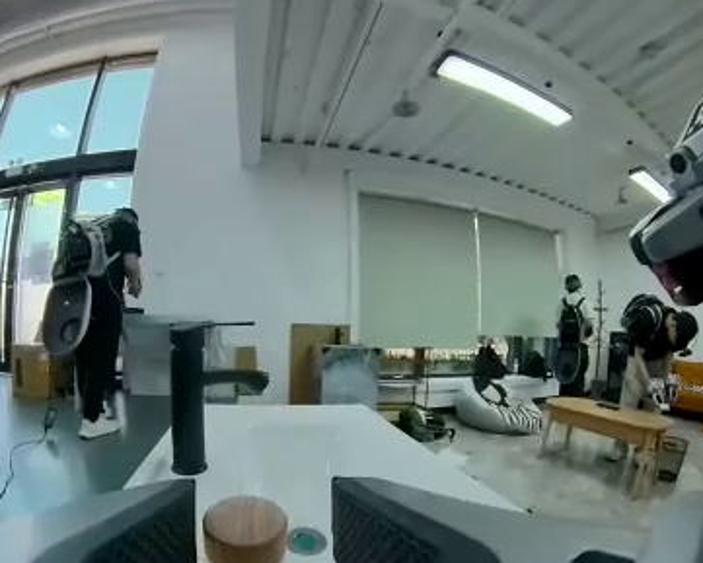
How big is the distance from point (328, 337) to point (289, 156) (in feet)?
6.484

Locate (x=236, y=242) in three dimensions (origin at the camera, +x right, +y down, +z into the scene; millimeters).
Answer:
(-1120, -417, 2795)

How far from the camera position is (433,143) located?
320.2cm

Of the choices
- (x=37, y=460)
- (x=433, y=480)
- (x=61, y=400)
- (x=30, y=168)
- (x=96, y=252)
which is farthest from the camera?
(x=30, y=168)

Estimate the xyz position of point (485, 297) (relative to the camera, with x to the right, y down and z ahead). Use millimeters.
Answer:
(1781, 167, 3919)

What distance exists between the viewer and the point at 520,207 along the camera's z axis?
4228 mm

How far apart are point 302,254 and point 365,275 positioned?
73.6 centimetres

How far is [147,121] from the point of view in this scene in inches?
104.21

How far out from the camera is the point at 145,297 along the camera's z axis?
7.868 feet

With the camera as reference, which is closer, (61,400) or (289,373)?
(61,400)

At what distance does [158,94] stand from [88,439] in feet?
11.808

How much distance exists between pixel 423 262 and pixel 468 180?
130.7cm

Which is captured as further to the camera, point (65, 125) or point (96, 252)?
point (65, 125)

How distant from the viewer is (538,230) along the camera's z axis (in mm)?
4497

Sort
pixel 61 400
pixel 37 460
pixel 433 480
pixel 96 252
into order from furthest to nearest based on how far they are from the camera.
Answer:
pixel 61 400, pixel 96 252, pixel 37 460, pixel 433 480

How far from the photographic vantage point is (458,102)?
8.369ft

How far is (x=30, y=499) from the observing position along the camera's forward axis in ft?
1.497

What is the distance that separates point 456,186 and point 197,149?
3.076 m

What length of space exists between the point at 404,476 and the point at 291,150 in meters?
3.319

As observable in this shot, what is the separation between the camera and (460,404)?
304.4 centimetres

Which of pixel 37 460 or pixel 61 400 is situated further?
pixel 61 400

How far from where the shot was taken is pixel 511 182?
400.9 cm

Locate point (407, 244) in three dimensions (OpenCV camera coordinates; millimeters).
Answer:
(663, -436, 3569)
